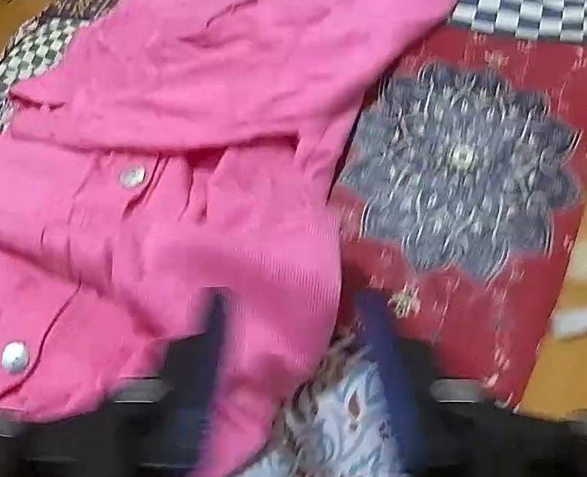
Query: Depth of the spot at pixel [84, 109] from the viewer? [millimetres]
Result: 280
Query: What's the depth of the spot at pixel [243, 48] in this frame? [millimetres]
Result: 253
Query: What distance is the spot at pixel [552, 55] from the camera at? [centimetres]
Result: 22.2
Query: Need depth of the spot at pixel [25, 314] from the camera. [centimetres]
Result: 19.5
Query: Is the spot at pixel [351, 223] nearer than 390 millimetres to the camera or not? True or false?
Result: true
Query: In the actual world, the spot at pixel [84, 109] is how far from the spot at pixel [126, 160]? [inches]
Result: 2.7
